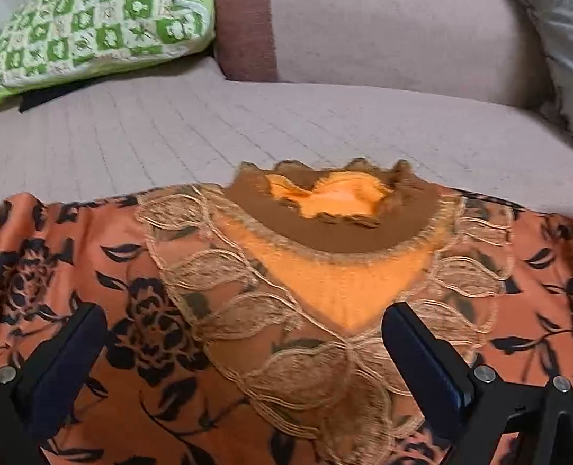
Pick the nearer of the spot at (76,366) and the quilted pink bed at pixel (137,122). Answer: Comparing the spot at (76,366) with the quilted pink bed at pixel (137,122), the nearer to the camera is the spot at (76,366).
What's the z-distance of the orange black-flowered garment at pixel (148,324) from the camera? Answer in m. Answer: The depth of the orange black-flowered garment at pixel (148,324) is 0.172 meters.
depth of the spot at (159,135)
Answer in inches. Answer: The spot at (159,135) is at a depth of 12.8 inches.
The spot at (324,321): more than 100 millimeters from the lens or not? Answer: Yes.
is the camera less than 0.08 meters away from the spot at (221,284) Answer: No.
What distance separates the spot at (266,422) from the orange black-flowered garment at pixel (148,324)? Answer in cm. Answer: Measured in 3D, the distance from the spot at (266,422) to the orange black-flowered garment at pixel (148,324) is 8.7 centimeters.
